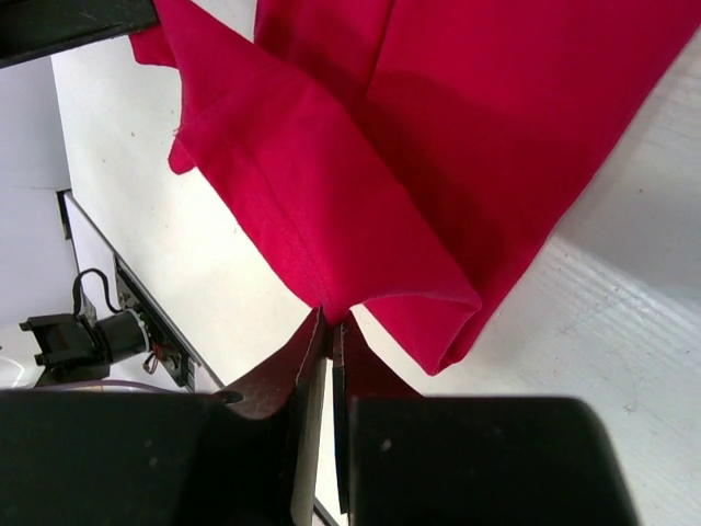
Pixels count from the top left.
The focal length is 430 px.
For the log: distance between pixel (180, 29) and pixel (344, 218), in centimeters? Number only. 12.7
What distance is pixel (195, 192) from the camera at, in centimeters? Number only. 39.6
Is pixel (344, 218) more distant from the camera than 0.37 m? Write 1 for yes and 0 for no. 0
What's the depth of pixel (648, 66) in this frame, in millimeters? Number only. 137
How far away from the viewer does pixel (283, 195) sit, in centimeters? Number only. 16.2
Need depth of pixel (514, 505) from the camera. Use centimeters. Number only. 3.0
